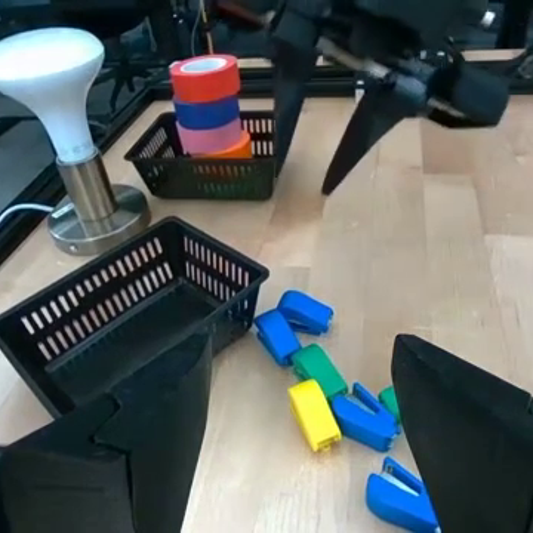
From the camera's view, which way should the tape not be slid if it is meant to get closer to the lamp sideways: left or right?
Right
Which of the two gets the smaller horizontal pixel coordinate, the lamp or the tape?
The lamp
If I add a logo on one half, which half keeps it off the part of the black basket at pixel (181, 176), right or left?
Right
